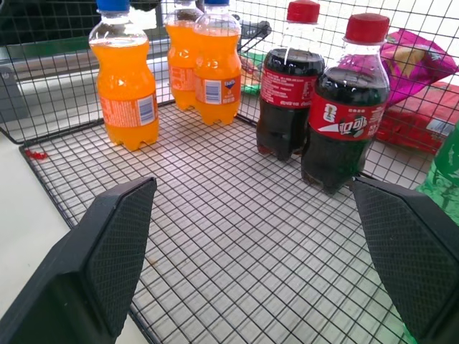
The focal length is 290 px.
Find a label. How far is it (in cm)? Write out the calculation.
Location: (337, 121)
Opposite edges: (310, 113), (379, 124)
Apparent size = sqrt((379 - 310)^2 + (124 - 113)^2) = 70 px
True size ≈ 5.9 cm
Distance = focal length * true size / apparent size = 290 * 5.9 / 70 = 24.4 cm
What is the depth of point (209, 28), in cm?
33.4
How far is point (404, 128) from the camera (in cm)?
36.4
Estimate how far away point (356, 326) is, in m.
0.186
